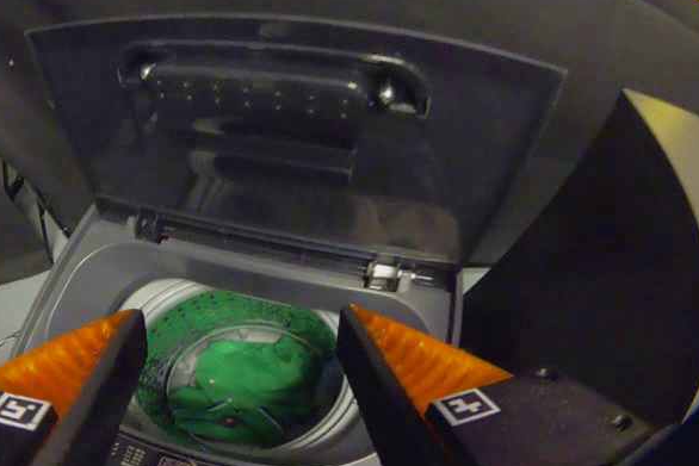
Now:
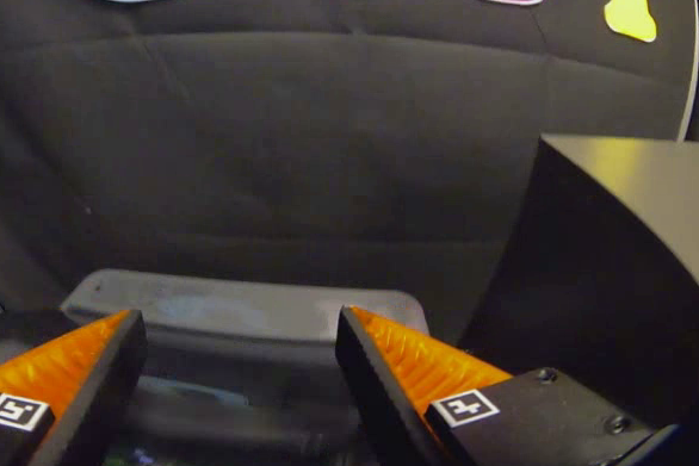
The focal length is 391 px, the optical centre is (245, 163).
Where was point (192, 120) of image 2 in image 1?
[233, 0]
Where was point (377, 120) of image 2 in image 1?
[432, 18]
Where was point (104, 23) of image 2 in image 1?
out of view
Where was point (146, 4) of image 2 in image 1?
out of view
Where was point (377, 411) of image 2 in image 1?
on the gripper
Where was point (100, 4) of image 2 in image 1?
out of view
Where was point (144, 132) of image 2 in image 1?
[181, 12]
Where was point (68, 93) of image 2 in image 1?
out of view
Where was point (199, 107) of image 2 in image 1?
out of view
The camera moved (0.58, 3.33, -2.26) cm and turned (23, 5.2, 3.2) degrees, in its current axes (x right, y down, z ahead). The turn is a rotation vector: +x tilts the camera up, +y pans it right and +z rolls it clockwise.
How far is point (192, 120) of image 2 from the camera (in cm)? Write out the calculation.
In image 1: (233, 0)
Lens distortion: too large to triangulate
Estimated depth ≈ 59.5 cm
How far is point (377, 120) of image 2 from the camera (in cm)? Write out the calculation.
In image 1: (432, 18)
Lens distortion: too large to triangulate
Estimated depth ≈ 55.0 cm
